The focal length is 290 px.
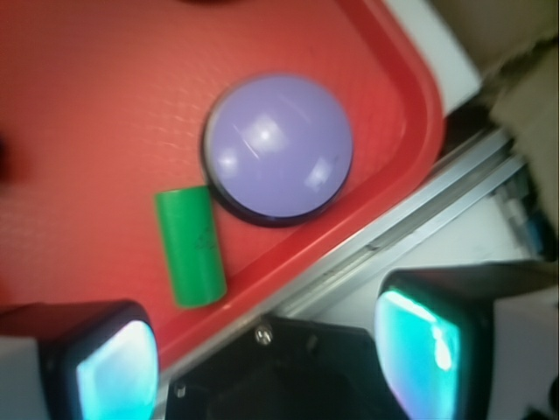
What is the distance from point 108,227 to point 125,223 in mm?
11

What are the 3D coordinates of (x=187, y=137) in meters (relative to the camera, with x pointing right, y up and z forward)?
(-0.048, 0.047, 0.175)

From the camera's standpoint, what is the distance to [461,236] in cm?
17.5

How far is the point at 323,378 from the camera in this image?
0.154 metres

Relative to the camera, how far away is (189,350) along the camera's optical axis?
164mm

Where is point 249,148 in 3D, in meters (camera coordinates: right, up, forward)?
(-0.008, 0.034, 0.147)

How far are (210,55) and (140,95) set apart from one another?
5.0 cm

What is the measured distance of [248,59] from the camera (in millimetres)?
175

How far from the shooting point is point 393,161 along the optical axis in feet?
0.580

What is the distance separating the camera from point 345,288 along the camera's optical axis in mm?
171

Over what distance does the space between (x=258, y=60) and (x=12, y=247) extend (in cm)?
19.6

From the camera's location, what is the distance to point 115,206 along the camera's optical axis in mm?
174

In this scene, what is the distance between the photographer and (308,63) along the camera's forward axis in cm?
17.7

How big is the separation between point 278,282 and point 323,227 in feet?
0.135

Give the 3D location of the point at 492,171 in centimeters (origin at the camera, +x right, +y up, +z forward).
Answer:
(14.3, 2.7, 17.3)

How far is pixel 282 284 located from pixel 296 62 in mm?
136

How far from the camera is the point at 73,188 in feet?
0.567

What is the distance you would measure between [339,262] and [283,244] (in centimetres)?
3.4
